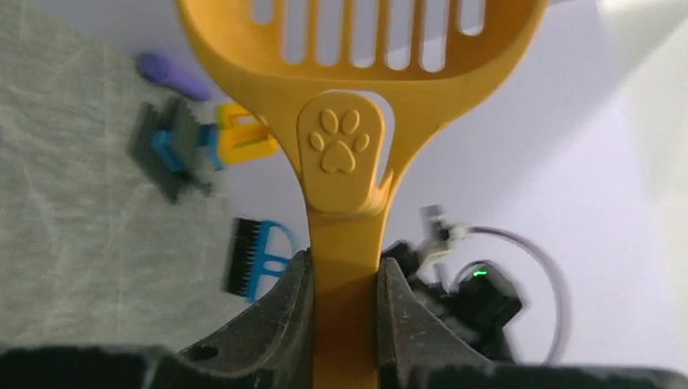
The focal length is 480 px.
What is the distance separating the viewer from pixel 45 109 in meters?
0.601

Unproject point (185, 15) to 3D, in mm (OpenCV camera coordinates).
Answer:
(-40, -46, 126)

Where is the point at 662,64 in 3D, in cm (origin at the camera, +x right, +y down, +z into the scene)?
(67.1, -27.5, 97.4)

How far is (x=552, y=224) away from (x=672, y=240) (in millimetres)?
255

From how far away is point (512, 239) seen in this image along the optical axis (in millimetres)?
991

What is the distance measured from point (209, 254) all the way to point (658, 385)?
3.067 feet

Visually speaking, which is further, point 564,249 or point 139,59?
point 564,249

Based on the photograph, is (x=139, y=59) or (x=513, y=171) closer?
(x=139, y=59)

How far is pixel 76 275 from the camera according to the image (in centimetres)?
57.8

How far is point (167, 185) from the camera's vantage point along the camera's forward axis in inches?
32.48

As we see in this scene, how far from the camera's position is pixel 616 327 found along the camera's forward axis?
97.2cm

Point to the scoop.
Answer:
(364, 58)

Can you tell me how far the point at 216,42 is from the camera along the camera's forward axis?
0.128m

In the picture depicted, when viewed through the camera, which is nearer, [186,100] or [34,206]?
[34,206]

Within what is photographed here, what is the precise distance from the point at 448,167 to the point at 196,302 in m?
0.570

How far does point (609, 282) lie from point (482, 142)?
0.400m

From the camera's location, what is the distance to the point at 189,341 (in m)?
0.773

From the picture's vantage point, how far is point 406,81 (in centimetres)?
12.4
